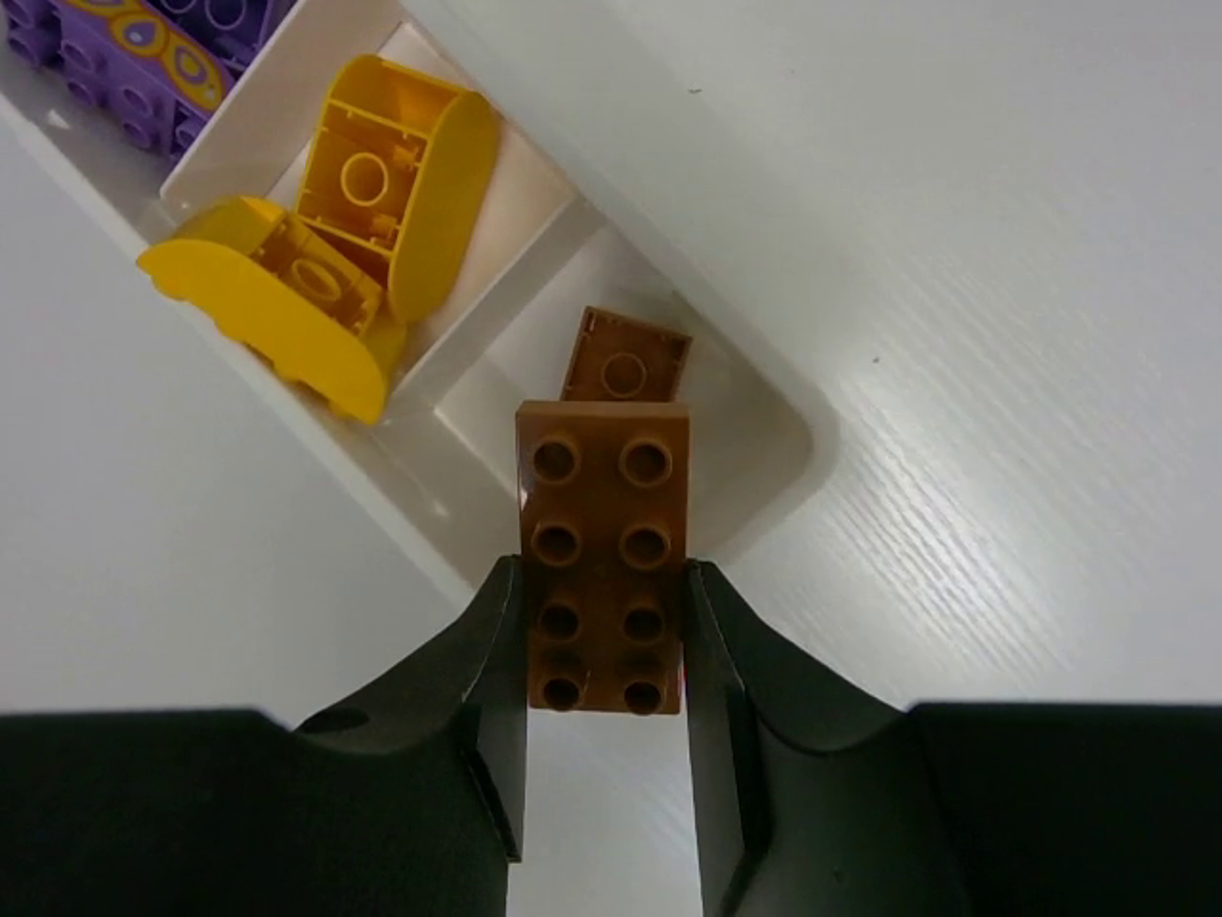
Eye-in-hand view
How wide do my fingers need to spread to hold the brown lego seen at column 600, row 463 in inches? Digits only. 1.1
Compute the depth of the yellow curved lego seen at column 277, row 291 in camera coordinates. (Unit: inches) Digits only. 6.8
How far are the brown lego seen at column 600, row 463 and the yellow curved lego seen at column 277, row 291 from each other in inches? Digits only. 3.8
